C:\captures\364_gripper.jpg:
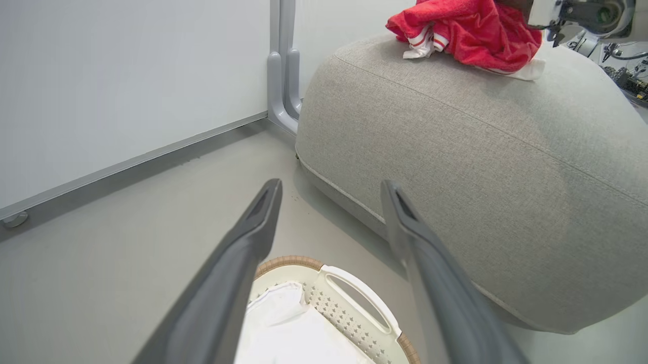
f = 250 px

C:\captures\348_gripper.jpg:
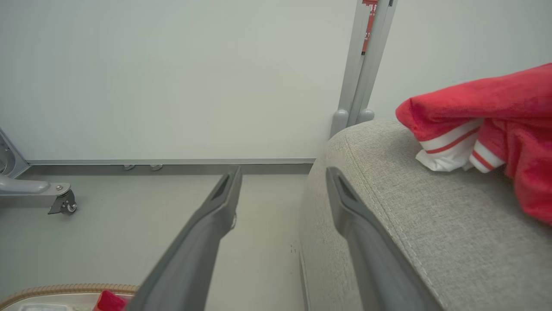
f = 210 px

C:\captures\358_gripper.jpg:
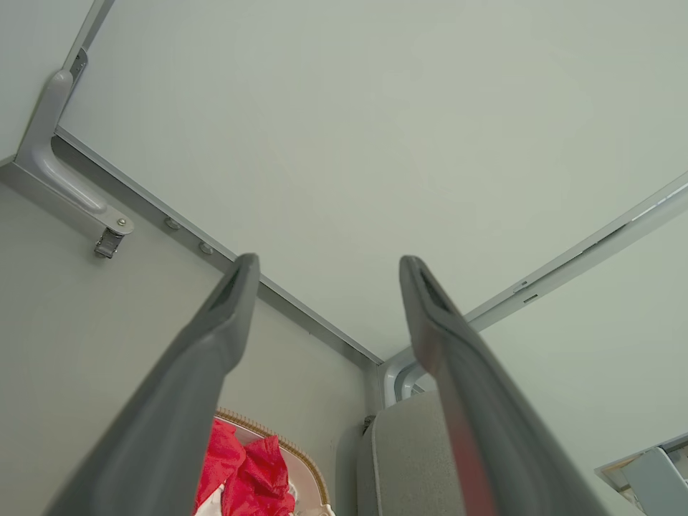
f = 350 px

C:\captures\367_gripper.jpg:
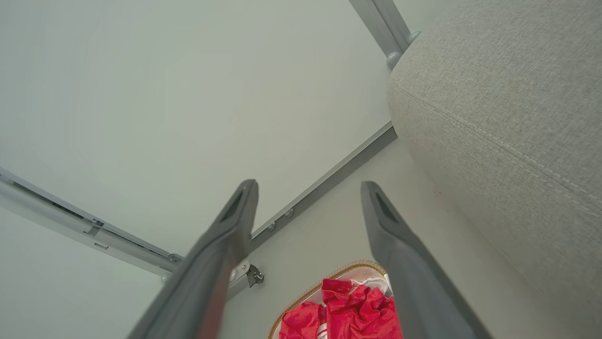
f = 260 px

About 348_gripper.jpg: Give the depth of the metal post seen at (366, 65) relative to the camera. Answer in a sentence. The z-distance from the camera to the metal post seen at (366, 65) is 50.4 cm.
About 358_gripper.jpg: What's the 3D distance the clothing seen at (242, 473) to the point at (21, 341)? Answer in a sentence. The clothing seen at (242, 473) and the point at (21, 341) are 37.8 cm apart.
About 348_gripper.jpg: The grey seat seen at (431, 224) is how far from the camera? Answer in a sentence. From where the picture was taken, the grey seat seen at (431, 224) is about 15.2 cm away.
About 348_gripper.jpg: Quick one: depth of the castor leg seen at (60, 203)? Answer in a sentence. The castor leg seen at (60, 203) sits 56.1 cm from the camera.
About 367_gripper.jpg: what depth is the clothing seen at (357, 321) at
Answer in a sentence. Looking through the camera, the clothing seen at (357, 321) is about 44.9 cm away.
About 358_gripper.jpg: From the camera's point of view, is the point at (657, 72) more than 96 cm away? No.
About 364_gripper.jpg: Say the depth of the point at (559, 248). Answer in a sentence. The range from the camera to the point at (559, 248) is 28.5 cm.
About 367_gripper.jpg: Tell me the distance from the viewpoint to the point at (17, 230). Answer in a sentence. The point at (17, 230) sits 61.9 cm from the camera.
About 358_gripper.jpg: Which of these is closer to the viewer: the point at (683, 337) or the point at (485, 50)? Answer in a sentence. From the camera's viewpoint, the closer of the point at (683, 337) and the point at (485, 50) is the point at (485, 50).
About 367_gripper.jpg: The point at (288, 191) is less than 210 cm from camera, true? Yes.
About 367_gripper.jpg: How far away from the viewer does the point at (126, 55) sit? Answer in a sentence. The point at (126, 55) lies at roughly 61.8 cm from the camera.
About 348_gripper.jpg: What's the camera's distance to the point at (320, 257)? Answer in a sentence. The point at (320, 257) has a depth from the camera of 24.2 cm.
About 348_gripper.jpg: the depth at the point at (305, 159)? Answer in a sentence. Seen from the camera, the point at (305, 159) lies at a depth of 66.0 cm.
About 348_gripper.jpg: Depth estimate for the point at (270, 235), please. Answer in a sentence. Measured from the camera, the point at (270, 235) is 55.1 cm away.
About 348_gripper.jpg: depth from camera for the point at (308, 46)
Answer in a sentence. The point at (308, 46) is at a depth of 47.6 cm.
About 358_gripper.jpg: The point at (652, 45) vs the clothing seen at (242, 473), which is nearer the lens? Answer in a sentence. Comparing the point at (652, 45) with the clothing seen at (242, 473), the nearer to the camera is the clothing seen at (242, 473).
